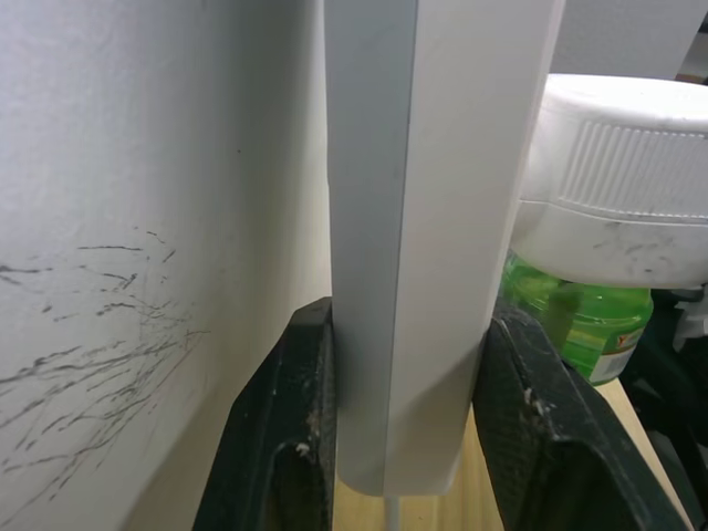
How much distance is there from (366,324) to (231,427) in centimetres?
2.7

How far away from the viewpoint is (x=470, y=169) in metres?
0.063

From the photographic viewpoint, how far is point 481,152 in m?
0.062

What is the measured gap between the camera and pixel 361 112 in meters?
0.062

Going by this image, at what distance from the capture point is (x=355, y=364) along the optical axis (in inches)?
3.12

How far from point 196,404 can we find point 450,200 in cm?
6.9

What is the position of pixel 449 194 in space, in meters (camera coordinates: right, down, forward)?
(0.014, -0.010, 0.064)

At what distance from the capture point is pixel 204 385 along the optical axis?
0.094m

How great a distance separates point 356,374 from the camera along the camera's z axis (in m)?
0.080

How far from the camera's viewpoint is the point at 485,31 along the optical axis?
5.6 centimetres

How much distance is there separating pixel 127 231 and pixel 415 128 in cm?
4.8

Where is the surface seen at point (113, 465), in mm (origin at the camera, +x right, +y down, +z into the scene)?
(-42, 36, 76)

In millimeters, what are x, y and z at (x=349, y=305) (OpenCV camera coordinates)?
(0, 8, 74)

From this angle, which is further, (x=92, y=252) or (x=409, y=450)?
(x=409, y=450)

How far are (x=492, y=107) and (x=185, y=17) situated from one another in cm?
5.2

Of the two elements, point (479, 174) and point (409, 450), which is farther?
point (409, 450)

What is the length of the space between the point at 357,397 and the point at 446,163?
4.7cm

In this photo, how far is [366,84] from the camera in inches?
2.38

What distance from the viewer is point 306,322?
0.078 meters
